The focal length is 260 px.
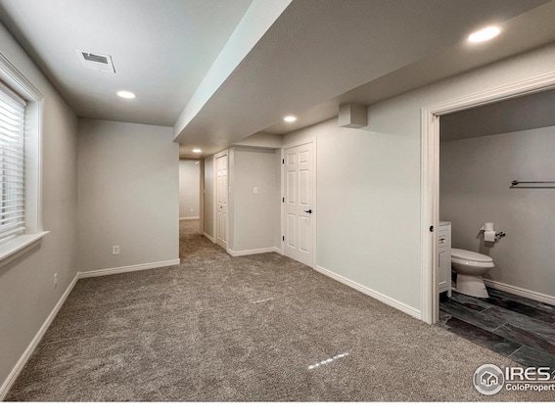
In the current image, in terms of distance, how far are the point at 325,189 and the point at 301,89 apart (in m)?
1.99

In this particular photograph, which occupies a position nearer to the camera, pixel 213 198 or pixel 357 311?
pixel 357 311

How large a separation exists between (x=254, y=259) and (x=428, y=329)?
280 cm

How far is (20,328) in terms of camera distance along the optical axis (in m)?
1.82

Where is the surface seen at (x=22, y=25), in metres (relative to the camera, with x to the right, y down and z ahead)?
(-1.52, -1.09, 1.58)

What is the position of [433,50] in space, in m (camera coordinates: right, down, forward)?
(0.83, -0.84, 1.39)

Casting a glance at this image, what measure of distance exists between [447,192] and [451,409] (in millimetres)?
3930

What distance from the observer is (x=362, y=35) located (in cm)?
126

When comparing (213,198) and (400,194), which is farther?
(213,198)

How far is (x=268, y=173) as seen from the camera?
5013 millimetres

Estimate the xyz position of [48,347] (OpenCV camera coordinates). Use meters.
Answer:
(-1.74, 1.06, 2.04)

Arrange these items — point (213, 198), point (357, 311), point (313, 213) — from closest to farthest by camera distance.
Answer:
1. point (357, 311)
2. point (313, 213)
3. point (213, 198)

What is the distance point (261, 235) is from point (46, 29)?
3.91 metres

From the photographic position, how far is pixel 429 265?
2406 mm

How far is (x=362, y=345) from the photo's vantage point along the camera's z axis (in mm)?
2072

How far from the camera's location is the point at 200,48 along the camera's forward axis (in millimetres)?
1833

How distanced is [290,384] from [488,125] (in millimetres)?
3435

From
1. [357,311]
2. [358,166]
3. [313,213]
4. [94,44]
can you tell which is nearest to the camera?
[94,44]

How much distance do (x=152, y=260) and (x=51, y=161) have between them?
205 centimetres

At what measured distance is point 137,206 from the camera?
394cm

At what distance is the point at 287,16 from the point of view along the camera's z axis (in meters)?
1.12

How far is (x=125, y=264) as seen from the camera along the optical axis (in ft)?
12.8

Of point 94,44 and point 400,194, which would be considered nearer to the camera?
point 94,44
